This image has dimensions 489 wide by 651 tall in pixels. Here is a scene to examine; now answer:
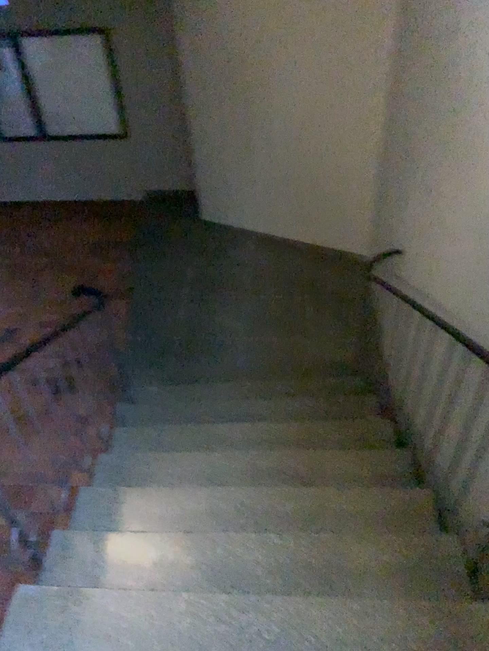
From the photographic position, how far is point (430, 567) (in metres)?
2.03

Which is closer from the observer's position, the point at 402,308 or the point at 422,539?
the point at 422,539

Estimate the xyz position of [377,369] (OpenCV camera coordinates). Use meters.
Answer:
(1.07, 0.40, 4.35)

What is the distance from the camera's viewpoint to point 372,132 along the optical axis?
453 cm

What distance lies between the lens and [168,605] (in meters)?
1.84

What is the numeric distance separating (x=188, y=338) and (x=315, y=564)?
9.39 ft

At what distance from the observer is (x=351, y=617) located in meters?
1.76

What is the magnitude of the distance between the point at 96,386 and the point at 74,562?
8.03 feet

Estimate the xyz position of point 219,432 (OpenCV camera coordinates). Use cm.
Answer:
(-14, 67, 320)

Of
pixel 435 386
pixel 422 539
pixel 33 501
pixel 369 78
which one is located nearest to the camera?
pixel 422 539

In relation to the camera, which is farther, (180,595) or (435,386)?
(435,386)

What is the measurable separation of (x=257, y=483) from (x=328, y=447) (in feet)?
1.81

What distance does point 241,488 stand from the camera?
2.56 metres

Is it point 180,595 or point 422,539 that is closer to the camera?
point 180,595

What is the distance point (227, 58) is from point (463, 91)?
2778 mm

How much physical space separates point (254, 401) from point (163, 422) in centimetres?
65

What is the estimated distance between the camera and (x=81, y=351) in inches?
195

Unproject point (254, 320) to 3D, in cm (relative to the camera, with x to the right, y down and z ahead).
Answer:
(10, 2, 485)

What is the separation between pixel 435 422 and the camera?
2.78m

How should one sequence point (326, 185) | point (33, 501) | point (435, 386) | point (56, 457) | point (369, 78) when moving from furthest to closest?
point (326, 185) > point (369, 78) > point (56, 457) > point (33, 501) > point (435, 386)

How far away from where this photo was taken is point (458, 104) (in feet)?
9.12

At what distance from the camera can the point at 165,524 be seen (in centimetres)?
231

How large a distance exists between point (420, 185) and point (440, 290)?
978 millimetres
